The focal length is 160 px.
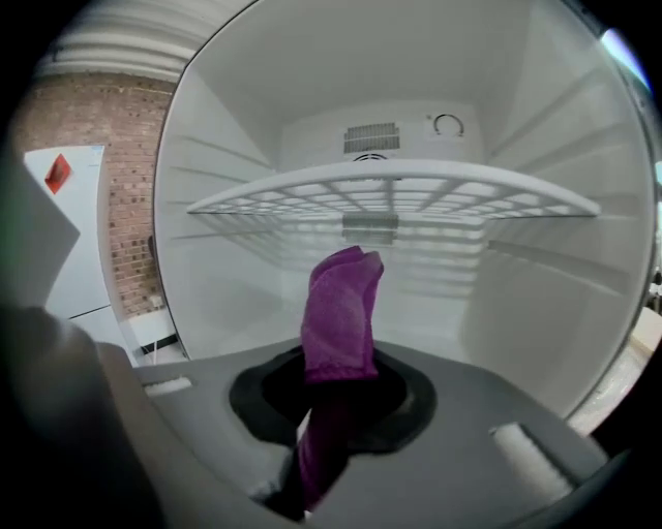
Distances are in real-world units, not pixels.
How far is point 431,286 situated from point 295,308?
0.823 feet

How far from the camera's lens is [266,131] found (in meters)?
0.21

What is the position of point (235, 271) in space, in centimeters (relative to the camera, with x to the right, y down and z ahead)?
(-14.8, 1.5, 20.9)

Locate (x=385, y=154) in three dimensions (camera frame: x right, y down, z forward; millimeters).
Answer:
(74, -157, 197)

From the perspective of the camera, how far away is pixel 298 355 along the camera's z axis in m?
0.08

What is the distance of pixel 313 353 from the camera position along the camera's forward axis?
80 millimetres

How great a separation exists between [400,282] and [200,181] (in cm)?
30.7

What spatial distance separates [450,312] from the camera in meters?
0.21

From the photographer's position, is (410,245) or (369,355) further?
(410,245)

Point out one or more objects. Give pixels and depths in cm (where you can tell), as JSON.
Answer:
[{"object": "dial", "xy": [447, 126]}, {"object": "vent grille", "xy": [370, 136], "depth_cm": 20.0}, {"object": "wire shelf", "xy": [394, 191]}, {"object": "purple cloth", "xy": [341, 310], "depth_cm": 8.9}]

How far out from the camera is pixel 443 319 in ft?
0.69

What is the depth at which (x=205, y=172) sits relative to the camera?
0.14 meters

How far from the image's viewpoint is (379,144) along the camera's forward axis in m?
0.20

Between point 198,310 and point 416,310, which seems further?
point 416,310

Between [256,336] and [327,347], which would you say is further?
[256,336]

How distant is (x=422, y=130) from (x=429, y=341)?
33.0 centimetres

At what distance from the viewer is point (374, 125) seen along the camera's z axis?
0.19 meters

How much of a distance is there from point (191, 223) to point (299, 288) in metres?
0.21
